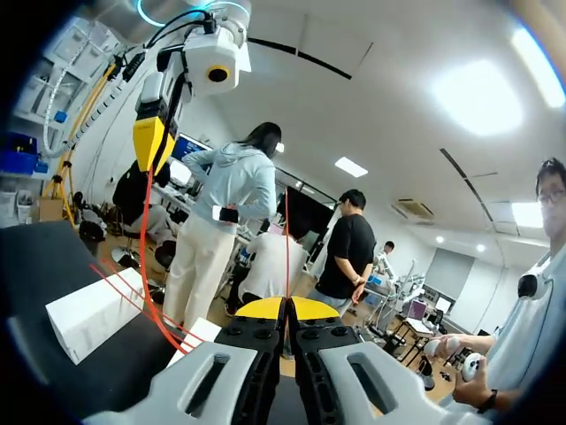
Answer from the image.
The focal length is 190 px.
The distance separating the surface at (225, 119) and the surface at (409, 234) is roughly 5.90 metres.
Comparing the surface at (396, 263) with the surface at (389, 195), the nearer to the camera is the surface at (389, 195).
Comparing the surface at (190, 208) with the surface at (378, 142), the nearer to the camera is the surface at (190, 208).
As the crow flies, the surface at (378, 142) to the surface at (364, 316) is 3.21 metres.
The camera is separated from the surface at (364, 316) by 3.17 metres.
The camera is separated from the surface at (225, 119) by 4.27 metres.
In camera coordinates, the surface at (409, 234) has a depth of 4.41 metres.
